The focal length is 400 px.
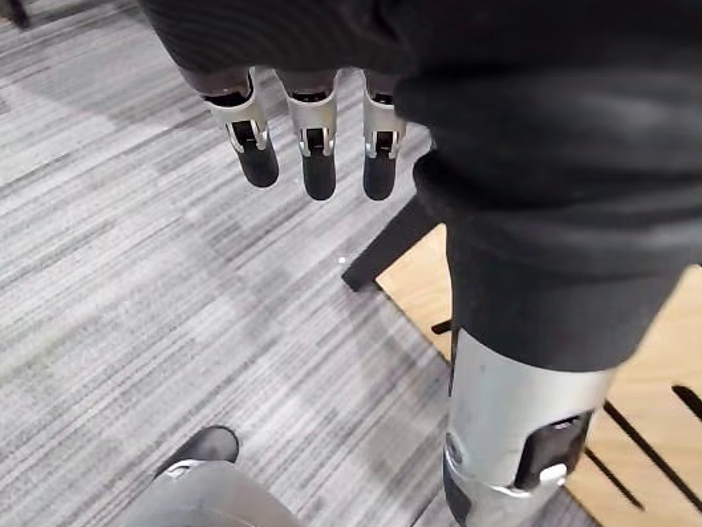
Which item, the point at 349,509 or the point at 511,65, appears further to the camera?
the point at 349,509

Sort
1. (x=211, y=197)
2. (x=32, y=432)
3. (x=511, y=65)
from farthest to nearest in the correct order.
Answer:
(x=211, y=197) > (x=32, y=432) > (x=511, y=65)

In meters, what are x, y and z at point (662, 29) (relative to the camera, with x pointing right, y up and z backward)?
(0.046, 0.034, -0.061)

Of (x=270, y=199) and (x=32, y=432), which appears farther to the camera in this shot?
(x=270, y=199)

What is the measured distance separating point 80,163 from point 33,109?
0.456ft

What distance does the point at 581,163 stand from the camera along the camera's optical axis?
0.056 meters

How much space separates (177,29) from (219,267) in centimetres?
66.5

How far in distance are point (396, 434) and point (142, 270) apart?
0.499 meters

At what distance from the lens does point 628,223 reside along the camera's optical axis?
6.3 cm

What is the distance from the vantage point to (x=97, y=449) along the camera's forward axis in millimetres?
549

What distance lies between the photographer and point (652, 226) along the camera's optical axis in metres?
0.062

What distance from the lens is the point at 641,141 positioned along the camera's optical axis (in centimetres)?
4.7

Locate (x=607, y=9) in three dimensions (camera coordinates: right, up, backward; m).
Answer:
(0.039, 0.038, -0.063)

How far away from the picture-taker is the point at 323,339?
2.266ft

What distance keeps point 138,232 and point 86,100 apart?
0.296 meters

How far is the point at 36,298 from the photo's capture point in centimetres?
61.2

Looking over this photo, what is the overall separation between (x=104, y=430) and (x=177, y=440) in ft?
0.322

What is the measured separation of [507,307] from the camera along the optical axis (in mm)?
83

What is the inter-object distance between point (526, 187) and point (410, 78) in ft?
0.085

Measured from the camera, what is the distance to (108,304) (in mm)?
629

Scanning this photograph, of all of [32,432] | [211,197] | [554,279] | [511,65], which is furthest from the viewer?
[211,197]

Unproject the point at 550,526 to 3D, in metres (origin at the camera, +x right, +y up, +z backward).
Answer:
(0.351, -0.463, -0.668)

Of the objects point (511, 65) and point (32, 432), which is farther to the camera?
point (32, 432)
